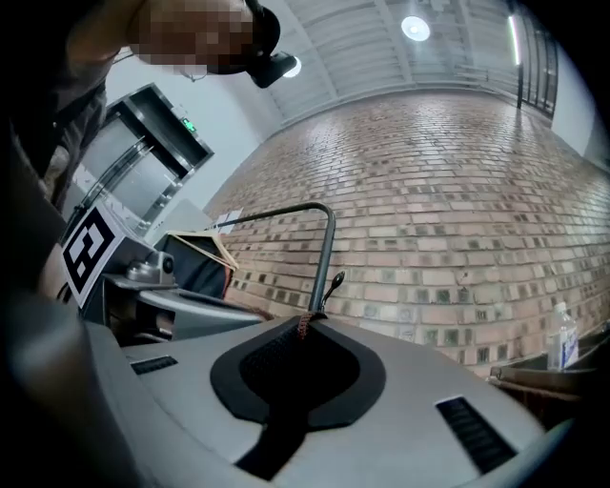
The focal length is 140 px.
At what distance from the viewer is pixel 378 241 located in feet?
1.756

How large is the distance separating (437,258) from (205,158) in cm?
334.7

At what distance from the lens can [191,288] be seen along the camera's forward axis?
2.048 ft

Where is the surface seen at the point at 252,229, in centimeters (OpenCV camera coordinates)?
(-38.4, -9.8, 99.7)

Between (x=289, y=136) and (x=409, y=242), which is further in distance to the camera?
(x=289, y=136)

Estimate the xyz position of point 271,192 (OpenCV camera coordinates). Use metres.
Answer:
(-0.297, -0.440, 1.189)

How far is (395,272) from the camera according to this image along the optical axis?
0.448 metres

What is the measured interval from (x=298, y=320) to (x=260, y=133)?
14.612 ft

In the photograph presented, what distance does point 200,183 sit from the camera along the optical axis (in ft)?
7.083

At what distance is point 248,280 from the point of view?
2.406 feet

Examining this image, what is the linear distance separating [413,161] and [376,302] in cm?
82.7

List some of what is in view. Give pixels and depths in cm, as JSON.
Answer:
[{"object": "stitched hem", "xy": [303, 326], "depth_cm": 10.0}]

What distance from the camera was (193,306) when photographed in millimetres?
87

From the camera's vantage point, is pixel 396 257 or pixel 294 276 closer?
pixel 396 257

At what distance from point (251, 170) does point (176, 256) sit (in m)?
1.847

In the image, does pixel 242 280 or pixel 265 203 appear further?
pixel 265 203

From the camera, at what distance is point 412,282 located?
1.321 feet

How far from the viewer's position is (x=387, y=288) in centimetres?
43.3
